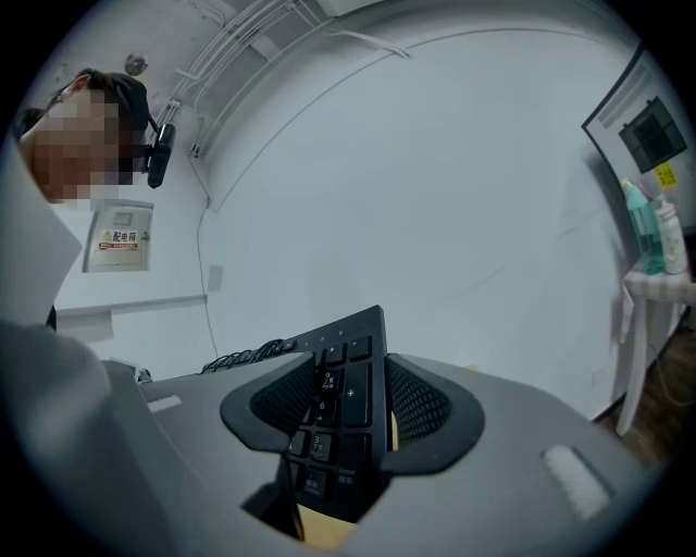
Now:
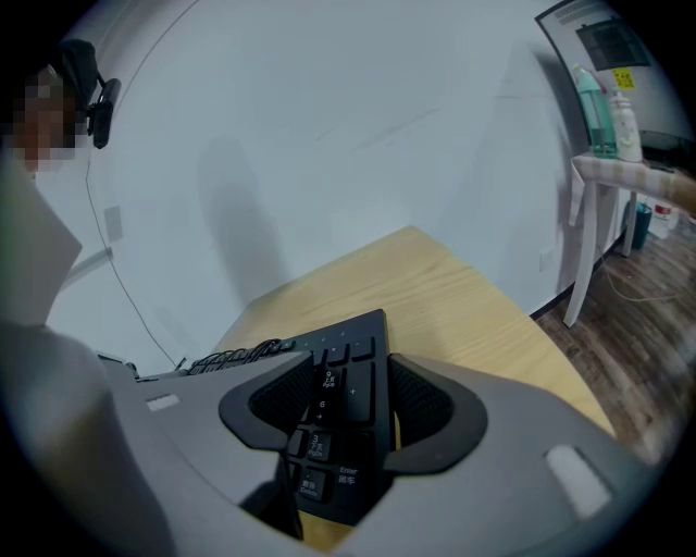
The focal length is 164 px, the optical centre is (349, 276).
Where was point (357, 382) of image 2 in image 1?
on the gripper
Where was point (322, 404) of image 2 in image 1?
on the gripper
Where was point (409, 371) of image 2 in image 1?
on the gripper
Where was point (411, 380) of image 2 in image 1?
on the gripper
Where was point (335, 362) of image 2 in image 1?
on the gripper
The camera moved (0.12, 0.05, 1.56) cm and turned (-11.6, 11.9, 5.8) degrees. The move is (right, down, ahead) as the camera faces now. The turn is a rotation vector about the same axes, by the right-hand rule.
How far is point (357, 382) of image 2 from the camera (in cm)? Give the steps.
Same point in image 1: it moves with the camera, so can't triangulate
Estimated depth ≈ 10.4 cm
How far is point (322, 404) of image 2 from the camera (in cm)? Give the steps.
Same point in image 1: it moves with the camera, so can't triangulate
Estimated depth ≈ 10.0 cm
